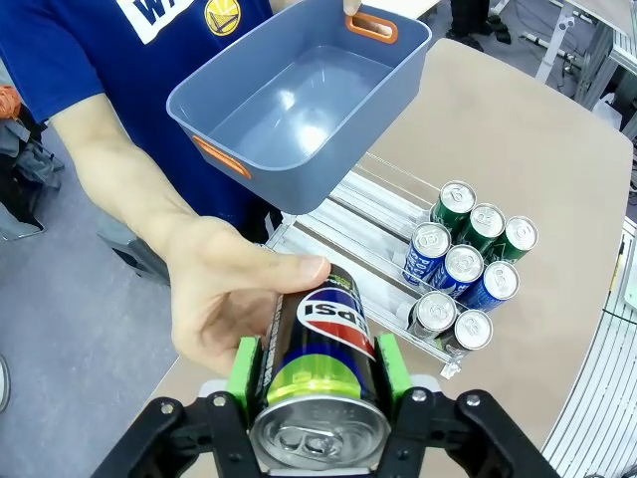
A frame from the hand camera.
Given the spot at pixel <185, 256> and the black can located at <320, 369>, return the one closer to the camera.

Should be the black can located at <320, 369>.

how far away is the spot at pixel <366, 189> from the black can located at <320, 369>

Estimated: 21.9 in.

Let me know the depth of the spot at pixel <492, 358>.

I'd estimate 20.1 in.

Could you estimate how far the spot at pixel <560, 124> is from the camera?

26.4 in.

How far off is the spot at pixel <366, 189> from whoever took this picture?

Maybe 25.3 in.

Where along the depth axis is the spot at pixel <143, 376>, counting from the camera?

55.3 in or so.

